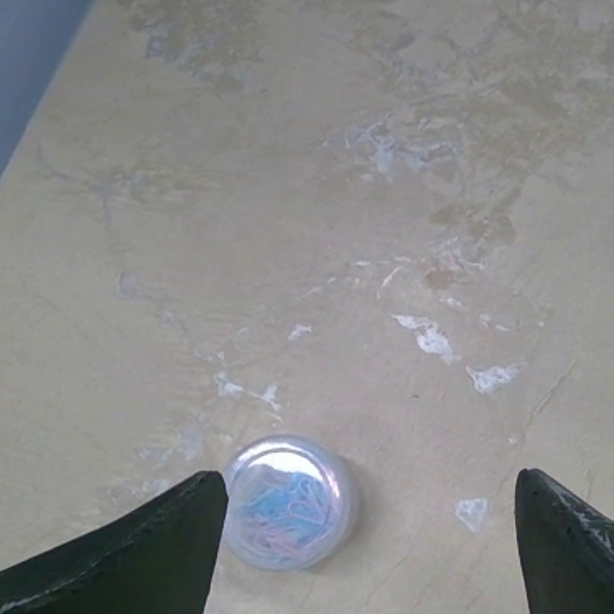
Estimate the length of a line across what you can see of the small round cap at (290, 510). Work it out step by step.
Actual span ≈ 5.7 cm
Opposite edges: (289, 570), (292, 437)
Span in the image = √((292 − 289)² + (570 − 437)²) = 133 px
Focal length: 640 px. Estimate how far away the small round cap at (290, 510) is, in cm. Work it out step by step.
Depth = focal length × actual span ÷ span in the image = 640 × 5.7 ÷ 133 = 27.4 cm
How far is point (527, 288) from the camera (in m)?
0.346
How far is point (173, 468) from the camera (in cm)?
34.1
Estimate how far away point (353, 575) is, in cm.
32.1
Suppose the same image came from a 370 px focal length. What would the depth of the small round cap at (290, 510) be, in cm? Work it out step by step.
Depth = focal length × actual span ÷ span in the image = 370 × 5.7 ÷ 133 = 15.9 cm
